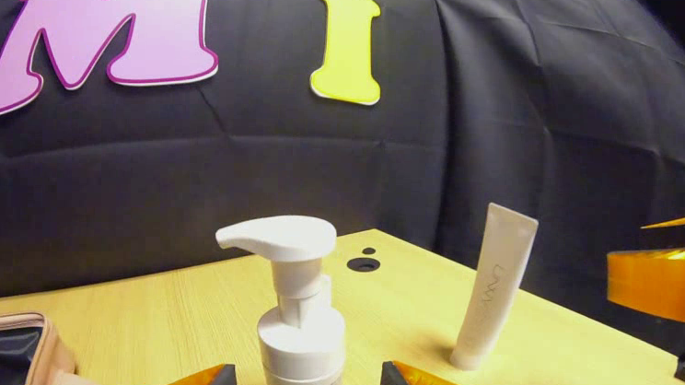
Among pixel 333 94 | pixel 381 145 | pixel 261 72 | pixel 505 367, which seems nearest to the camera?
pixel 505 367

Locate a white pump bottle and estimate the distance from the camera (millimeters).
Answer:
(298, 340), 109 millimeters

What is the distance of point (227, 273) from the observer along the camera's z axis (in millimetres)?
427

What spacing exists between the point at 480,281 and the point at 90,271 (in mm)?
523

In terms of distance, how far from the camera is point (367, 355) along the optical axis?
256mm

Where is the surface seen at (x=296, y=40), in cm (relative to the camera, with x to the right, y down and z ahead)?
(-6.5, -28.6, 42.0)

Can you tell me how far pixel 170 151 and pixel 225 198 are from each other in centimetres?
12.0

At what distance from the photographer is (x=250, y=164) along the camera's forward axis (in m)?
0.436

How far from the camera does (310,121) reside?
0.475m

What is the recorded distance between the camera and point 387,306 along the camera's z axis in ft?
1.147

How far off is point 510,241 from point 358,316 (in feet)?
0.699

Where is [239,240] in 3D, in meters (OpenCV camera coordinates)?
(-0.038, 0.020, 0.104)

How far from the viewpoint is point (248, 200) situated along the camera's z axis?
1.480ft

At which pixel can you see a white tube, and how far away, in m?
(493, 289), 0.203 m

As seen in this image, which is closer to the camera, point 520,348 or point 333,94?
point 520,348

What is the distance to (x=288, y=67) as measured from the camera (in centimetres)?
42.5

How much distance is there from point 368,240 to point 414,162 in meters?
0.229

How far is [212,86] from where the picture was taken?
0.363m

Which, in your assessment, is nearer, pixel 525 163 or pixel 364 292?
pixel 364 292
